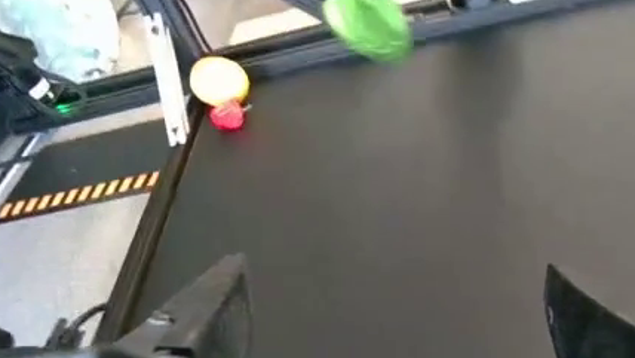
**Question:** How far into the scene is point (18, 333), counting from the camera? No need to be exact. Tell me briefly.
**Answer:** Depth: 43 cm.

**Question:** If I'm looking through this camera, how far away is point (281, 170)? No need to be exact. Tell me briefly.
**Answer:** It's about 49 cm away.

**Question:** If I'm looking through this camera, how far away is point (269, 245)? No need to be exact. Tell me briefly.
**Answer:** 41 cm from the camera.

**Question:** Taking point (343, 343) as the reference, how far behind it is point (172, 104) in depth? No need to be exact. Tell me briefly.
**Answer:** The gap is 27 cm.

**Question:** Could you estimate how far point (175, 251) is from the camera? No need to be exact. Tell me briefly.
**Answer:** The camera is 45 cm from point (175, 251).

**Question:** Quick one: depth of point (3, 143)? No need to be exact. Tell me briefly.
**Answer:** 70 cm or so.

